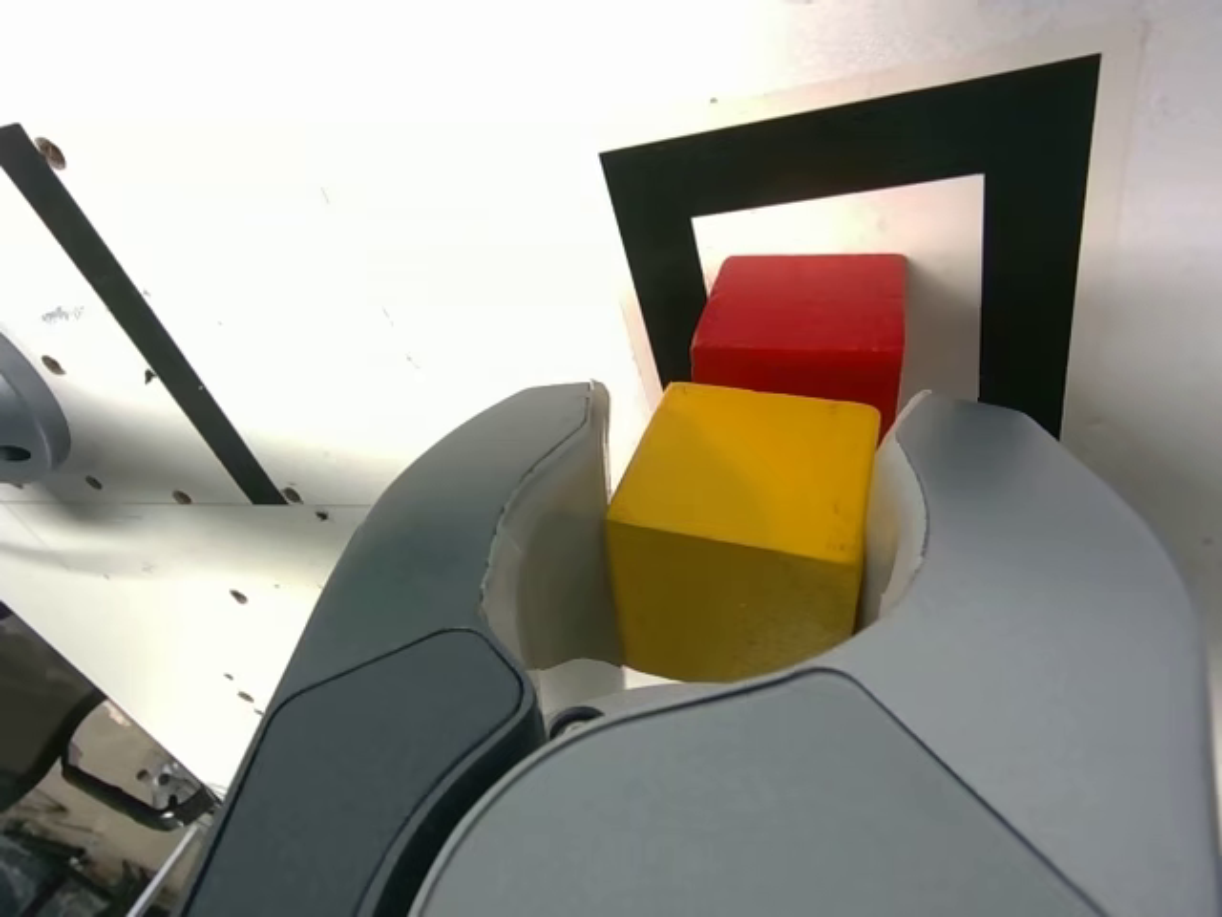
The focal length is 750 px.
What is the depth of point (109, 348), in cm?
27.0
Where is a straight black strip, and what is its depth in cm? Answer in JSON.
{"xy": [52, 199], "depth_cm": 23.0}
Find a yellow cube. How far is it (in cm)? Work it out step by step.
Pixel: (736, 516)
Endpoints: (608, 522), (863, 552)
Size in pixels = sqrt((863 - 608)^2 + (552 - 522)^2) = 257 px
Actual size ≈ 3.5 cm
Distance from the camera = focal length * actual size / size in pixels = 750 * 3.5 / 257 = 10.2 cm
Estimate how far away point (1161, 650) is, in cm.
6.2
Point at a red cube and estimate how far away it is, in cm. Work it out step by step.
Pixel: (791, 323)
Endpoints: (700, 321), (901, 344)
Size in pixels = sqrt((901 - 700)^2 + (344 - 321)^2) = 202 px
Actual size ≈ 4.0 cm
Distance from the camera = focal length * actual size / size in pixels = 750 * 4.0 / 202 = 14.9 cm
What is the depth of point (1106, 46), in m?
0.130
